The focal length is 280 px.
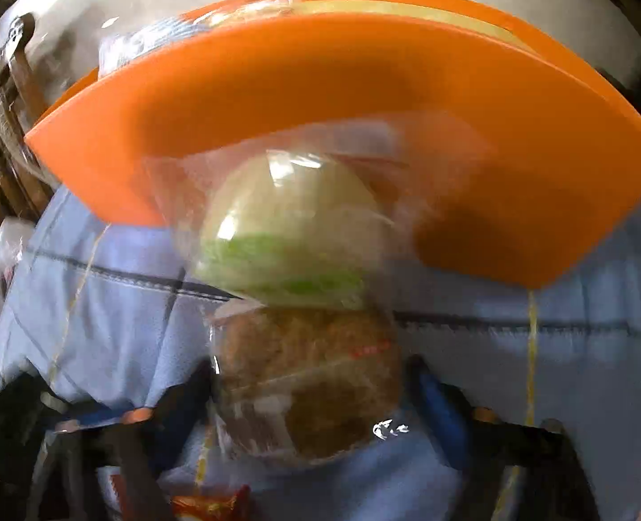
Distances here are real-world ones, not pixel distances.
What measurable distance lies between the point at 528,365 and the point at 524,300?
0.04 meters

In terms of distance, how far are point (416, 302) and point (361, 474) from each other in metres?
0.10

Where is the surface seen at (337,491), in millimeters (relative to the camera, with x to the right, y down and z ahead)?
(10, 116, 103)

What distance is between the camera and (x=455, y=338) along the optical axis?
0.14 m

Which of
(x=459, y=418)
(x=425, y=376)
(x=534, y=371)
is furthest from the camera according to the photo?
(x=534, y=371)

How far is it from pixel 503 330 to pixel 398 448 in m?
0.09

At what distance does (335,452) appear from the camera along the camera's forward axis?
0.285 feet

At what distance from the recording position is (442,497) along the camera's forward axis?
9.4cm

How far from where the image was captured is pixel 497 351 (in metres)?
0.13

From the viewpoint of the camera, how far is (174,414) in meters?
0.07

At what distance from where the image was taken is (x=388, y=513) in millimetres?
93

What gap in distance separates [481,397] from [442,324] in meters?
0.05

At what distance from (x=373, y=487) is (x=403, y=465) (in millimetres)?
20

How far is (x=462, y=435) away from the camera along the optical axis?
0.199 ft

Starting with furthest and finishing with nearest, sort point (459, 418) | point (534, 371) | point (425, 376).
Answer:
1. point (534, 371)
2. point (425, 376)
3. point (459, 418)

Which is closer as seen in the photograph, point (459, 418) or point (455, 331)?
point (459, 418)

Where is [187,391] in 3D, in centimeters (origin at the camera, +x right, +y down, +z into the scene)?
(-4.7, 4.5, 8.1)

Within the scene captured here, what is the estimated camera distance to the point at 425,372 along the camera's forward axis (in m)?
0.09

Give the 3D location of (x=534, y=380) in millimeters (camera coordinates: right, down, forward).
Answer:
(136, 71, 121)

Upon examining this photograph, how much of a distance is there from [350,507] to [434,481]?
1.82 inches

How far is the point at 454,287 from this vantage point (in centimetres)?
15.1

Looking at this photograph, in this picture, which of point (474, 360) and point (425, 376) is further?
point (474, 360)

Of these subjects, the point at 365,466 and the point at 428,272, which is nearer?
the point at 365,466
